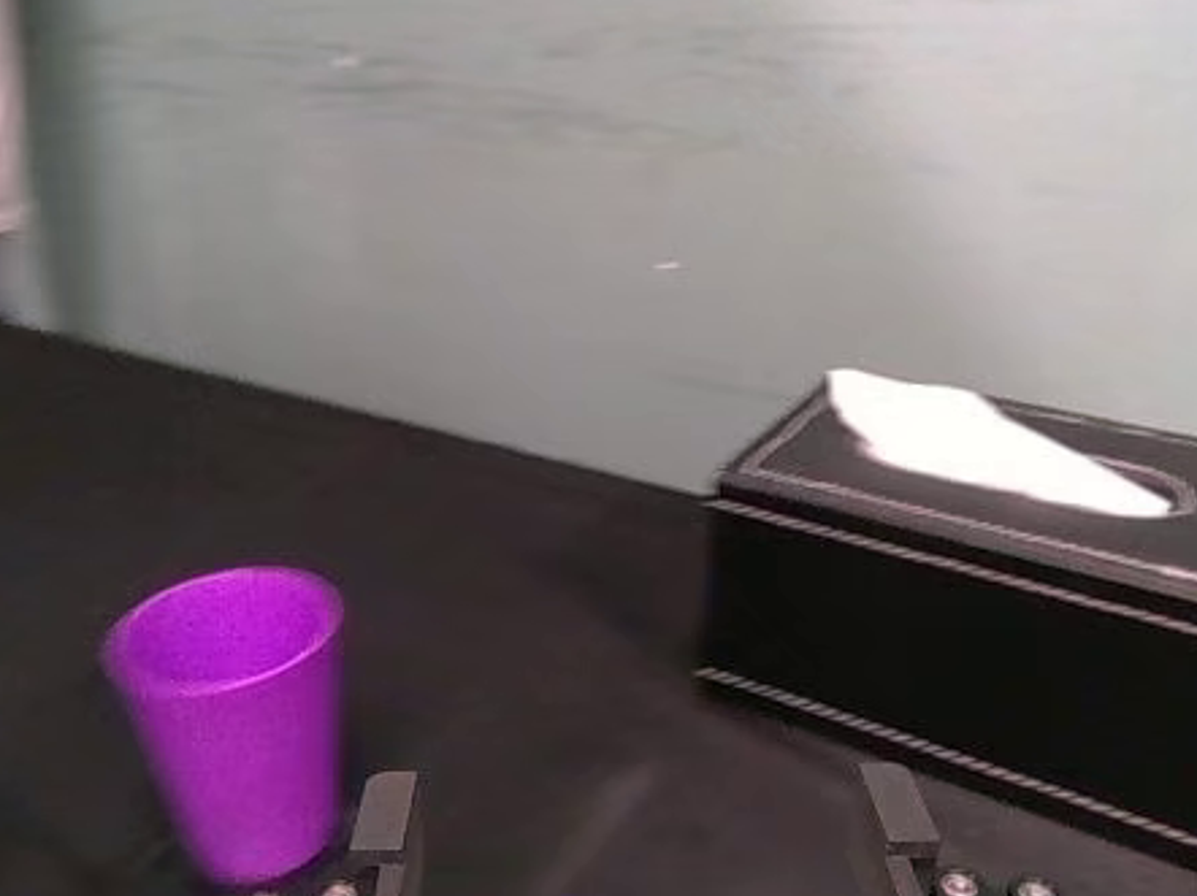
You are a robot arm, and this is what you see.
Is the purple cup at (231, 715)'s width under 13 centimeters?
Yes.

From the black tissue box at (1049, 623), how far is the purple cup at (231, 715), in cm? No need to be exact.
About 24 centimeters.

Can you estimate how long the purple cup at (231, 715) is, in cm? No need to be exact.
About 10 centimeters.

